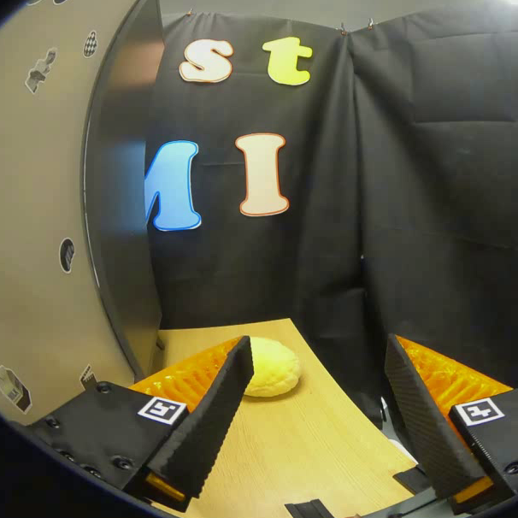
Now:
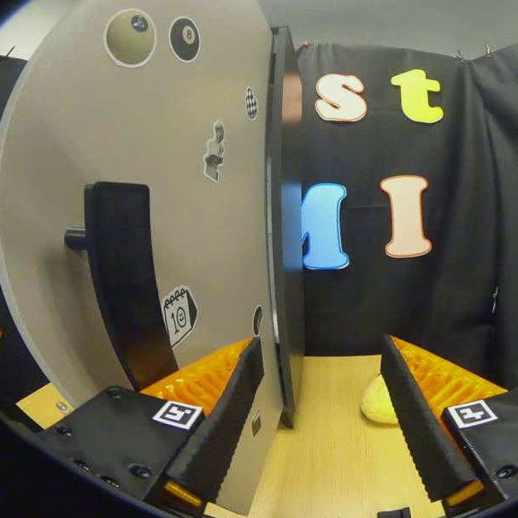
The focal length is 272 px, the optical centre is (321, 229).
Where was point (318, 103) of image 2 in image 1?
[182, 65]
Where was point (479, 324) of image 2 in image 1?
[351, 287]
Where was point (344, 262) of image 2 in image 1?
[195, 222]
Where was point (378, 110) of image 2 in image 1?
[242, 73]
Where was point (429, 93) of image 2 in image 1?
[299, 58]
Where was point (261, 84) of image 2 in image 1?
[109, 32]
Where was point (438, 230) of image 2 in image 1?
[297, 188]
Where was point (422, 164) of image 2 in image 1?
[282, 123]
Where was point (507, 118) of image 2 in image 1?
[376, 82]
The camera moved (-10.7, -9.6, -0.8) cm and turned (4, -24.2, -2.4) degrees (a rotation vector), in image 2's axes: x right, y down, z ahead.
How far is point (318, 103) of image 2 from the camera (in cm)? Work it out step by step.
Match in image 1: (182, 65)
Lens distortion: too large to triangulate
Depth by eye: about 90.4 cm
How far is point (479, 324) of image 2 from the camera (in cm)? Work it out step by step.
Match in image 1: (351, 287)
Lens distortion: too large to triangulate
Depth by eye: about 85.3 cm
